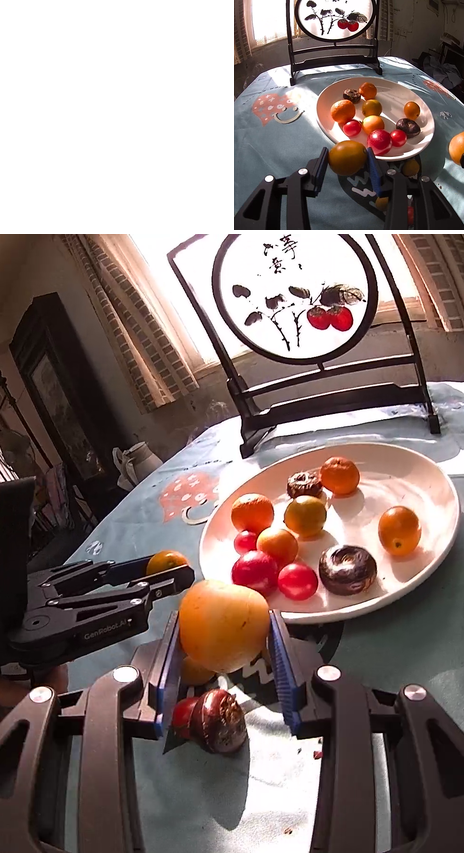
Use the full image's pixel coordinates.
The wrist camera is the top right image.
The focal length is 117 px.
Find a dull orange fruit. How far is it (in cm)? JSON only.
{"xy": [347, 157], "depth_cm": 10.0}
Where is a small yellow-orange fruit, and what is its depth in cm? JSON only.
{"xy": [410, 167], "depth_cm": 14.7}
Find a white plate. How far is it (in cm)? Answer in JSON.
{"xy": [425, 113], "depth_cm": 22.6}
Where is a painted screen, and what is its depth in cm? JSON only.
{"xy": [333, 21], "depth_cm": 31.3}
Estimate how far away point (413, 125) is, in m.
0.191
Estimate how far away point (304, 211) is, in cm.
4.4
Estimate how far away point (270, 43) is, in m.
0.681
